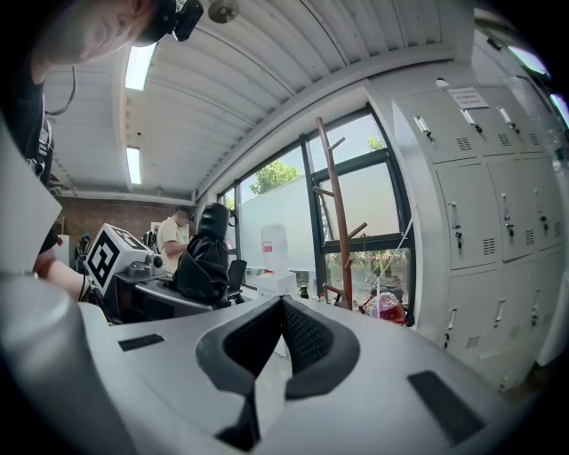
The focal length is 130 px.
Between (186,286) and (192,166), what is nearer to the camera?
(186,286)

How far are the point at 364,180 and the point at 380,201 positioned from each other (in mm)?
265

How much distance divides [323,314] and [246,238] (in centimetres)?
242.2

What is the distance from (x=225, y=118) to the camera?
4.696 ft

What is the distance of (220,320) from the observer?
0.223 feet

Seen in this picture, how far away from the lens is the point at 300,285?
1645 mm

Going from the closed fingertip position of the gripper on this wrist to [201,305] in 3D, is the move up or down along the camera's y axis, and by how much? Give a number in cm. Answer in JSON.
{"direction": "down", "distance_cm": 3.2}

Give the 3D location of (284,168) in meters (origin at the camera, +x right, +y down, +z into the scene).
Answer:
(-0.014, -0.878, 1.902)

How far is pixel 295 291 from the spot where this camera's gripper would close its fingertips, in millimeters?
1255

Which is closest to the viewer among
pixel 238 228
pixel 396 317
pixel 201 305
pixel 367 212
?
pixel 201 305

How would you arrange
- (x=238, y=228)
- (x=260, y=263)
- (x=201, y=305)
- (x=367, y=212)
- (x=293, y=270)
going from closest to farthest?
(x=201, y=305), (x=367, y=212), (x=293, y=270), (x=260, y=263), (x=238, y=228)

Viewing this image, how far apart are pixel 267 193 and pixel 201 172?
1.763 m

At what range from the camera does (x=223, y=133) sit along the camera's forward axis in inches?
66.54

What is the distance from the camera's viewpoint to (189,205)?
325.5cm

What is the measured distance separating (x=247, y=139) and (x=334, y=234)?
6.036 ft

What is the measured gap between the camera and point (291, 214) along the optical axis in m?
1.769

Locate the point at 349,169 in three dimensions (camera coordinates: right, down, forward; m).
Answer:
(0.687, -0.615, 1.278)

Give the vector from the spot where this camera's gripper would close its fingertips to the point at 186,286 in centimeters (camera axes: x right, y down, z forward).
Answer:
(-10.3, 1.3, 1.6)

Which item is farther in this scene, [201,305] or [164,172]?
[164,172]

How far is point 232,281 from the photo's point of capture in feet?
5.207

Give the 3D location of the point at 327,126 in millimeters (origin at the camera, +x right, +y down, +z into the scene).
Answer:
(542, -1283, 1433)

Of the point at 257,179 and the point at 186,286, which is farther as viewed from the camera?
the point at 257,179

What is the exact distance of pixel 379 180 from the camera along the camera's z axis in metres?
1.153

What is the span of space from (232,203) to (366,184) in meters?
2.515

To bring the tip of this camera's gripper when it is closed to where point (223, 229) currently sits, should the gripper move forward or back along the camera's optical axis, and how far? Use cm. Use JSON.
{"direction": "forward", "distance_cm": 6.8}

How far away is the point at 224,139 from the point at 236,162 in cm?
42.7

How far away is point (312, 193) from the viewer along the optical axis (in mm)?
1484
